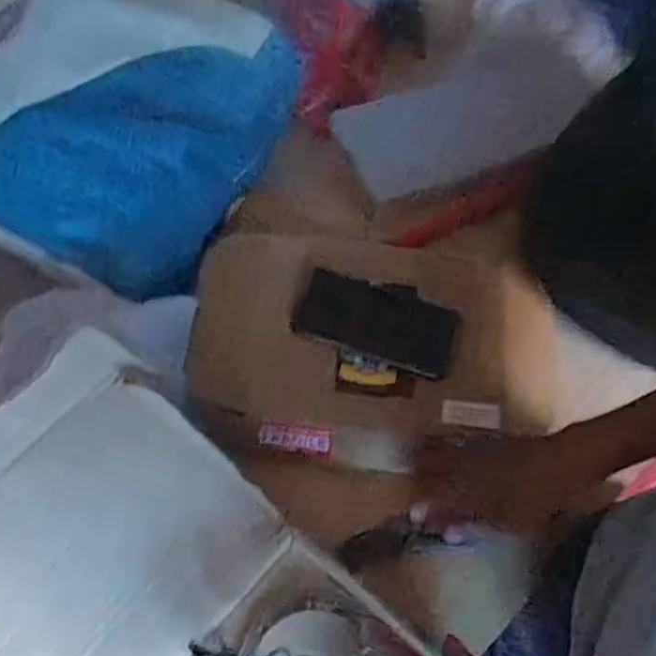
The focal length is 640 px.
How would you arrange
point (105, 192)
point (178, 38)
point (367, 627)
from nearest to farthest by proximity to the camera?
1. point (367, 627)
2. point (105, 192)
3. point (178, 38)

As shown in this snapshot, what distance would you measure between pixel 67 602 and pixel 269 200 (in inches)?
18.98

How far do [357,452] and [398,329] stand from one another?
13.4 centimetres

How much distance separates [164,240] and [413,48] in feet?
2.065

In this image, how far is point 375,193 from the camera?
810mm

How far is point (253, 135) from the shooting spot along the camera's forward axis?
74.5cm

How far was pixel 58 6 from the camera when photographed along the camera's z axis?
2.299 feet

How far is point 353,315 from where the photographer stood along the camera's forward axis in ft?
2.133

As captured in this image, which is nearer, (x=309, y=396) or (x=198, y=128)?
(x=309, y=396)

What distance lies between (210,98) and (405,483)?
1.513 feet

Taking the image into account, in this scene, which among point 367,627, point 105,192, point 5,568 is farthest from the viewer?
point 105,192

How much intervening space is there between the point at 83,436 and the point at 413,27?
0.880 m

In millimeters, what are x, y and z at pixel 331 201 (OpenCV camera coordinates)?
(9, -154, 808)

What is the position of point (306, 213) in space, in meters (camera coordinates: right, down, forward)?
(-0.022, -0.138, 0.805)

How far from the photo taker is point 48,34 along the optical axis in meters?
0.702

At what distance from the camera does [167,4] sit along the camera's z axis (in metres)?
0.728

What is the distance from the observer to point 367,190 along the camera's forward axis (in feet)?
2.660

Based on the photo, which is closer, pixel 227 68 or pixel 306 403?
pixel 306 403

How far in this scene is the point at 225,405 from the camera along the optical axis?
624 mm

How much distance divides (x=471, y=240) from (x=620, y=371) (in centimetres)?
24.0

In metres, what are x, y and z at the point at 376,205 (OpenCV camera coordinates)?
(0.066, -0.151, 0.815)

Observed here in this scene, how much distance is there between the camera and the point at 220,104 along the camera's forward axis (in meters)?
0.717

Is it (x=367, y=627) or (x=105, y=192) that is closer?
(x=367, y=627)
